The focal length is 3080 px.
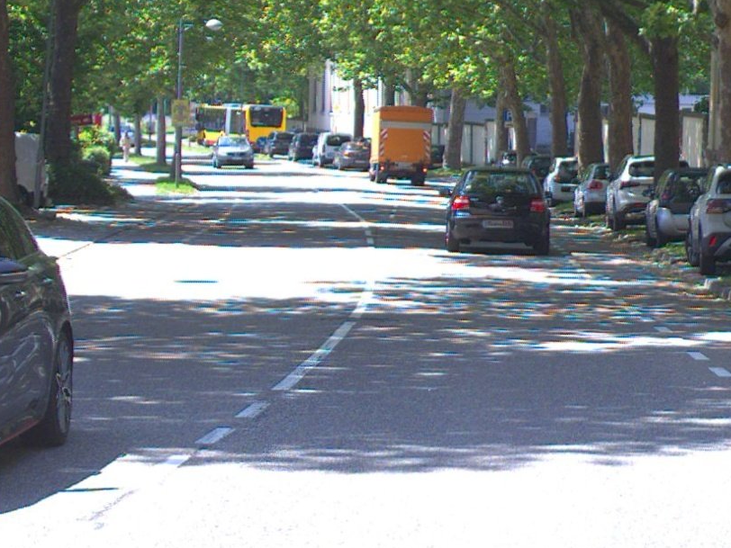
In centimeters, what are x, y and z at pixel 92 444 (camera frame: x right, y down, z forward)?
(-149, 93, 1702)

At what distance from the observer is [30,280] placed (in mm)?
14915

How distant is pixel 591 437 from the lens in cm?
1765

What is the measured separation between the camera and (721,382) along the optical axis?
21.9 m

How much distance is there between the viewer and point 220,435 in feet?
57.8

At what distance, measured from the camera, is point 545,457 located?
16.5m

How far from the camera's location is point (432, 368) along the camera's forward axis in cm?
2324

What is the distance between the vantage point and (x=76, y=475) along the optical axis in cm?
1539

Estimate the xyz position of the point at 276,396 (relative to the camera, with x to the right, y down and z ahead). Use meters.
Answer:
(-0.58, 0.80, 20.34)

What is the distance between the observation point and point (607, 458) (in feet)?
53.9

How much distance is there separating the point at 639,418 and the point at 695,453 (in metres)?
2.17

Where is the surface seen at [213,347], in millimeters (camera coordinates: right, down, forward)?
(-1246, 599, 25474)

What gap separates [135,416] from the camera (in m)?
18.9
